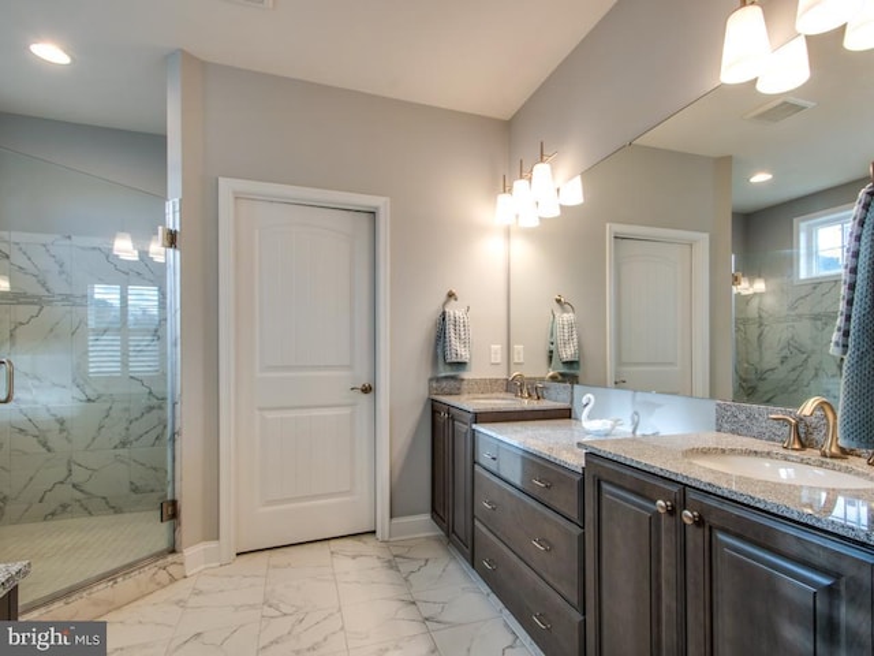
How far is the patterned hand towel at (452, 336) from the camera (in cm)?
268.0
